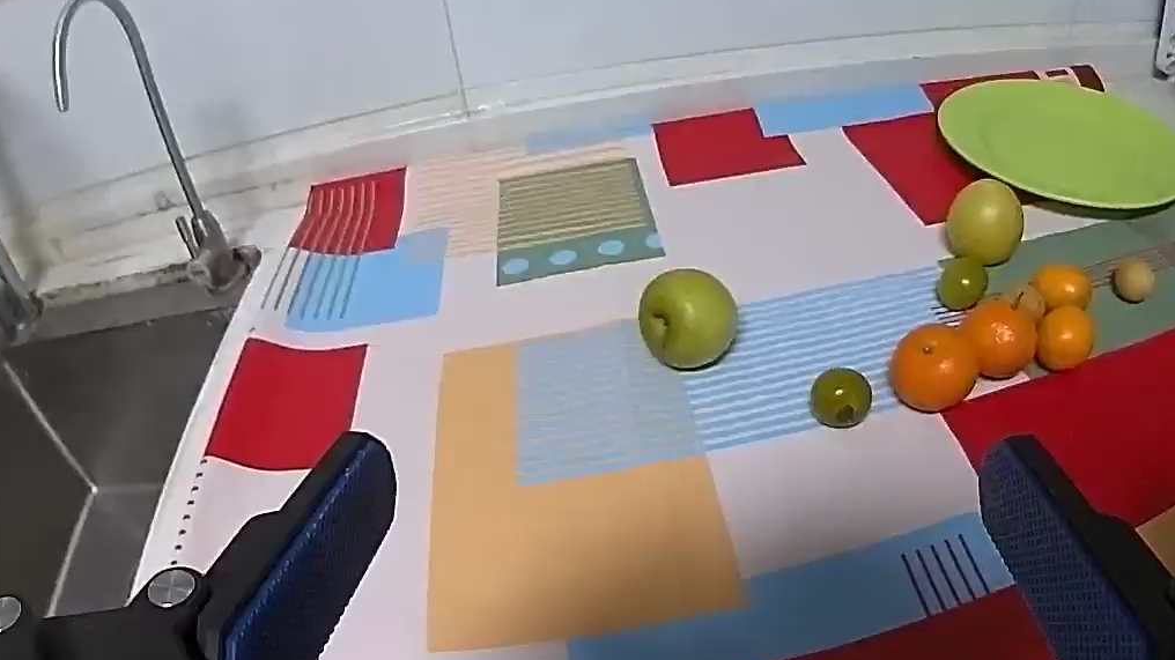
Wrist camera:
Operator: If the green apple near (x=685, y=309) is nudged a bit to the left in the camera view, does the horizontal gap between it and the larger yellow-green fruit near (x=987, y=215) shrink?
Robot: No
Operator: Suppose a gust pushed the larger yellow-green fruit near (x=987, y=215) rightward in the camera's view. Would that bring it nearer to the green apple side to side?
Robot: No
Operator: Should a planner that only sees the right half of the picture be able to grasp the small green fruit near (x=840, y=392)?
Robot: Yes
